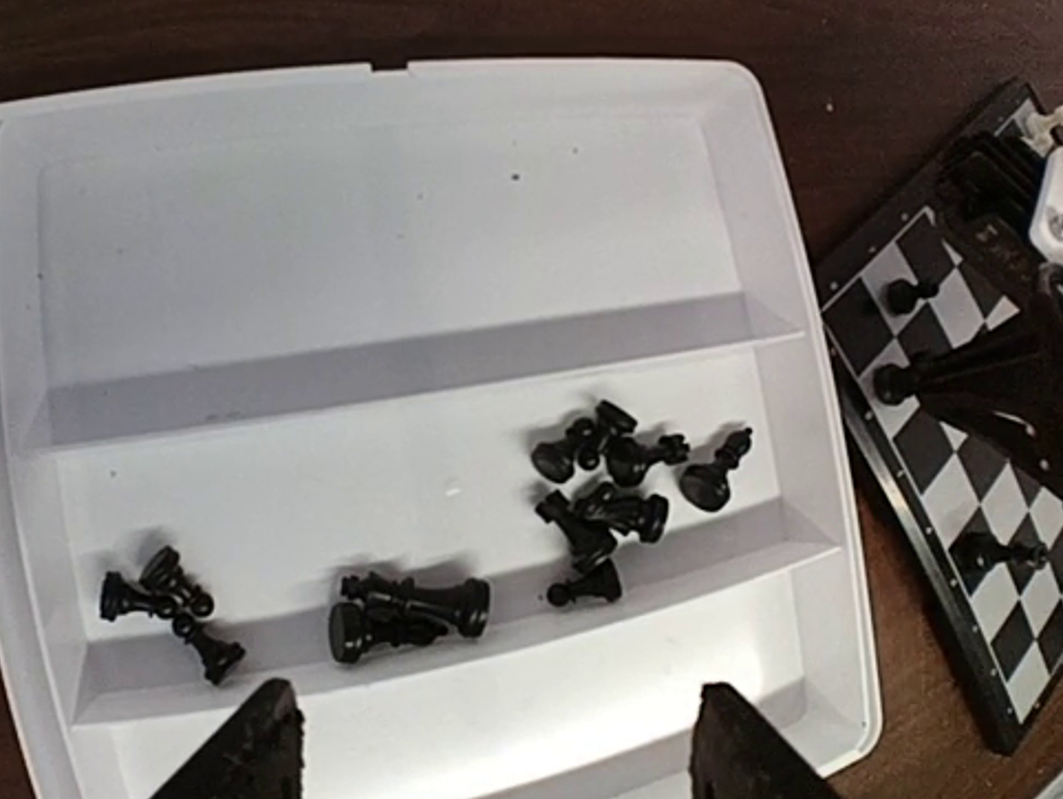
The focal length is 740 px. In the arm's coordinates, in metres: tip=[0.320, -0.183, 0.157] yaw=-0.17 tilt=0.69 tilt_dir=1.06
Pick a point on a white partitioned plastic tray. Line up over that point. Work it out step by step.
White partitioned plastic tray: pixel (278, 316)
Where the gripper would land: (383, 599)
Offset right in the image: about -0.036 m
Offset up in the image: about 0.089 m
Image right, in the arm's axes = (cos(yaw), sin(yaw)) = (cos(-0.17), sin(-0.17)) = (0.986, -0.169)
Image up, in the arm's axes = (-sin(yaw), cos(yaw)) = (0.169, 0.986)
Move = offset right * image right + offset up * image up = -0.036 * (0.986, -0.169) + 0.089 * (0.169, 0.986) = (-0.020, 0.094) m
Target = tip + move = (0.320, -0.183) + (-0.020, 0.094) = (0.300, -0.089) m
Distance to move = sqrt((-0.020)^2 + 0.094^2) = 0.096 m
Lined up to begin with (within 0.02 m)? 0.096 >= 0.02, so no
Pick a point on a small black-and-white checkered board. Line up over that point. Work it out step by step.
Small black-and-white checkered board: pixel (1008, 623)
Where the gripper would land: (383, 599)
Offset right in the image: about 0.301 m
Offset up in the image: about -0.042 m
Image right, in the arm's axes = (cos(yaw), sin(yaw)) = (cos(-0.17), sin(-0.17)) = (0.986, -0.169)
Image up, in the arm's axes = (-sin(yaw), cos(yaw)) = (0.169, 0.986)
Move = offset right * image right + offset up * image up = 0.301 * (0.986, -0.169) + (-0.042) * (0.169, 0.986) = (0.290, -0.092) m
Target = tip + move = (0.320, -0.183) + (0.290, -0.092) = (0.610, -0.275) m
Distance to move = sqrt(0.290^2 + (-0.092)^2) = 0.304 m
Lined up to begin with (within 0.02 m)? 0.304 >= 0.02, so no
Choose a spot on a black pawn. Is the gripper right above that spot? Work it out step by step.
Black pawn: pixel (592, 541)
Where the gripper would land: (383, 599)
Offset right in the image: about 0.070 m
Offset up in the image: about 0.018 m
Image right, in the arm's axes = (cos(yaw), sin(yaw)) = (cos(-0.17), sin(-0.17)) = (0.986, -0.169)
Image up, in the arm's axes = (-sin(yaw), cos(yaw)) = (0.169, 0.986)
Move = offset right * image right + offset up * image up = 0.070 * (0.986, -0.169) + 0.018 * (0.169, 0.986) = (0.072, 0.006) m
Target = tip + move = (0.320, -0.183) + (0.072, 0.006) = (0.392, -0.177) m
Distance to move = sqrt(0.072^2 + 0.006^2) = 0.072 m
Lined up (within 0.02 m)? 0.072 >= 0.02, so no
